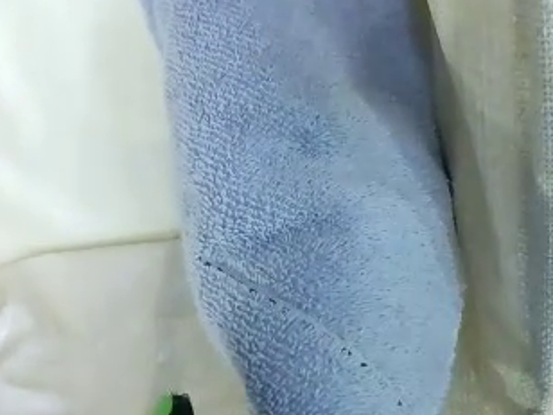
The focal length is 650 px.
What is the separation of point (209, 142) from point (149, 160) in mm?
133

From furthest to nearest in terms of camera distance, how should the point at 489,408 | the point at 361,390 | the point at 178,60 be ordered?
1. the point at 489,408
2. the point at 178,60
3. the point at 361,390

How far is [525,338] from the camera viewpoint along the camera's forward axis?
0.16 m

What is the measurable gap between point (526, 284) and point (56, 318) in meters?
0.20

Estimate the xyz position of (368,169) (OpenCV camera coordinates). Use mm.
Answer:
(21, -9, 150)

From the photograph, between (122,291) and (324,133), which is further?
(122,291)

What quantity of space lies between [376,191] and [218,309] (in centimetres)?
4.5

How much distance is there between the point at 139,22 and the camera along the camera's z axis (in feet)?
0.81

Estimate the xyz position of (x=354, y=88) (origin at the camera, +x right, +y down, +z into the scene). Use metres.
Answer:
(0.020, -0.030, 0.163)

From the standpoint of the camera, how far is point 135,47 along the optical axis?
10.02 inches

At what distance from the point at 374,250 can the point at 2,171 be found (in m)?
0.21

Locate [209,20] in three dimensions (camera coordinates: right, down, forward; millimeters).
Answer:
(-18, -48, 162)

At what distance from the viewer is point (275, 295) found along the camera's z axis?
0.14 meters

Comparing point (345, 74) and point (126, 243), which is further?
point (126, 243)

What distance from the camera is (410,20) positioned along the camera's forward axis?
0.636 feet

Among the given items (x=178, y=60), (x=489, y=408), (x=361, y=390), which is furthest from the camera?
(x=489, y=408)

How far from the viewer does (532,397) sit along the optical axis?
0.547ft

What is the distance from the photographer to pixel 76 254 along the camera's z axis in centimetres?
30.4

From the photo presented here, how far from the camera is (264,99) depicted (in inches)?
6.11

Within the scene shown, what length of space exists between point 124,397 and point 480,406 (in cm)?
13.1

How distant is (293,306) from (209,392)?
0.10m

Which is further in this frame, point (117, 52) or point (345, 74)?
point (117, 52)

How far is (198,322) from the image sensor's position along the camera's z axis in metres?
0.26
